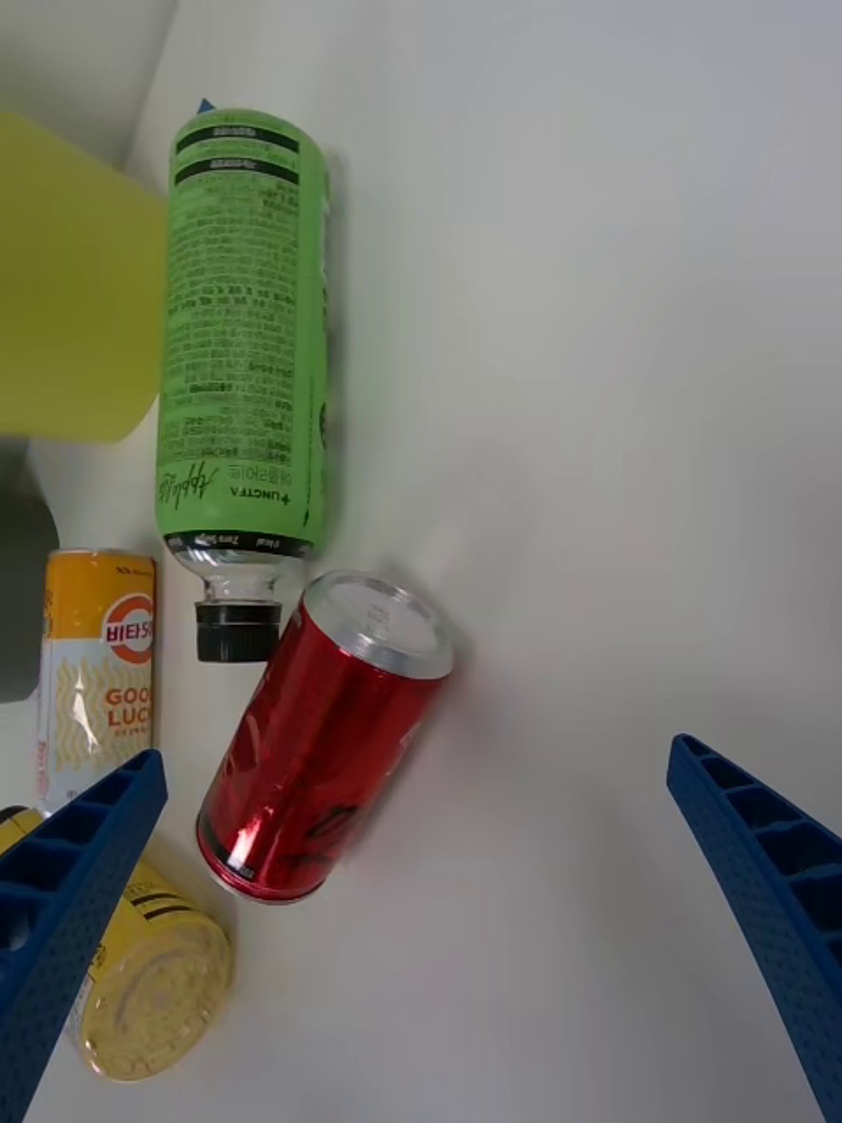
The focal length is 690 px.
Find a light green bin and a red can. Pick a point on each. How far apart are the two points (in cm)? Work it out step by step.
Light green bin: pixel (69, 285), depth ≈ 34.0 cm
Red can: pixel (327, 739), depth ≈ 19.8 cm
Difference across the image ≈ 24.0 cm
Depth difference = 34.0 - 19.8 = 14.2 cm
Distance = √(difference across the image² + depth difference²) = √(24.0² + 14.2²) = 27.9 cm
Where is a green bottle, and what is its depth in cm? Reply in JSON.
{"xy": [246, 350], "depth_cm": 24.2}
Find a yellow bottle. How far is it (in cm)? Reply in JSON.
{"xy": [149, 965], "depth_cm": 27.1}
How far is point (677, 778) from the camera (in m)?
0.139
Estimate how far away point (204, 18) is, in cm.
39.9
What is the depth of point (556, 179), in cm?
21.8
